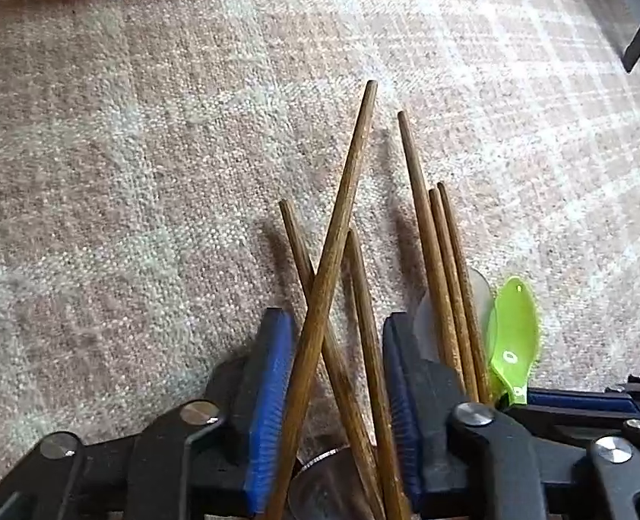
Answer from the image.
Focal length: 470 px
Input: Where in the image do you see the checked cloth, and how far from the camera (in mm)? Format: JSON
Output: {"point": [27, 198], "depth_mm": 112}
